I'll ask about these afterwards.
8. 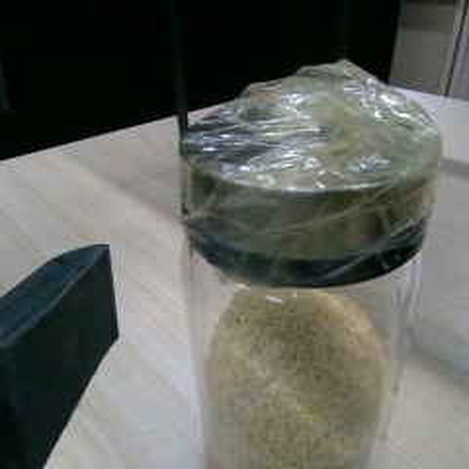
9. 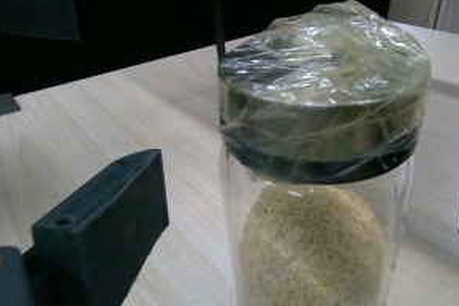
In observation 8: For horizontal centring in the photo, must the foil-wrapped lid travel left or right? Left.
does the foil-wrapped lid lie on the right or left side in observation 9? Right.
